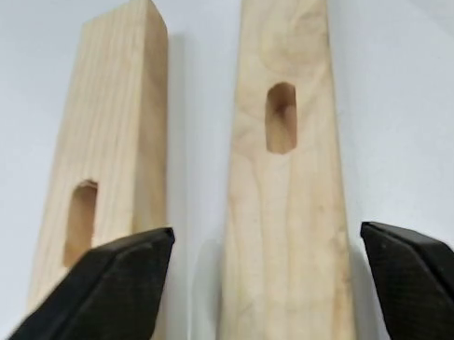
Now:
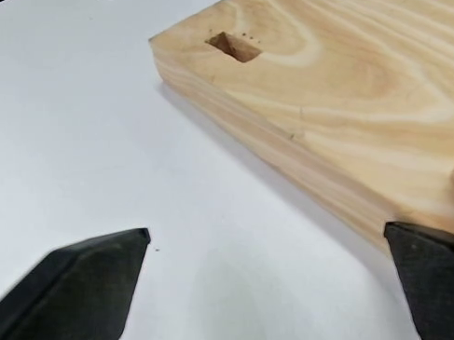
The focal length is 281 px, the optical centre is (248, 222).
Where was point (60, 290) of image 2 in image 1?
on the gripper
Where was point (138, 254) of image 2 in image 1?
on the gripper
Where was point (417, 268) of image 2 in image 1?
on the gripper
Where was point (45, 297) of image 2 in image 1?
on the gripper
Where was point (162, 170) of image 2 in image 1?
out of view
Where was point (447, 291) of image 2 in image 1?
on the gripper
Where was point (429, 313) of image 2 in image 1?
on the gripper
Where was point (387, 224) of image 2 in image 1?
on the gripper
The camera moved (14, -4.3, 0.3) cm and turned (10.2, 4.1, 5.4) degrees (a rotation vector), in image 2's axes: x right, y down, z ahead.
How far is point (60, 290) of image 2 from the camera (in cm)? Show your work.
Match in image 1: it moves with the camera, so can't triangulate
Depth: about 5.9 cm
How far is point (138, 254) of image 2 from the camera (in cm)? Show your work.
Match in image 1: it moves with the camera, so can't triangulate
Depth: about 9.1 cm
